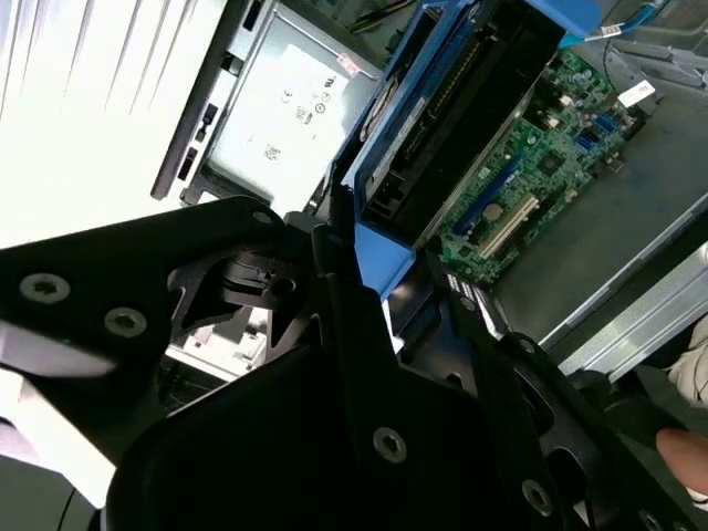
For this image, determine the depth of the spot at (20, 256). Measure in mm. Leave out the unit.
68
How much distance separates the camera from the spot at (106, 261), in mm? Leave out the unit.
75
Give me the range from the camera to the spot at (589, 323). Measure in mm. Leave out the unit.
356
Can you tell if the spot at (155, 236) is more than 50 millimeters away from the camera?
Yes.
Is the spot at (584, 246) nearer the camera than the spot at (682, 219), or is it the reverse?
spot at (682, 219)
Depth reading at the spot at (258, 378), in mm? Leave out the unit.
74
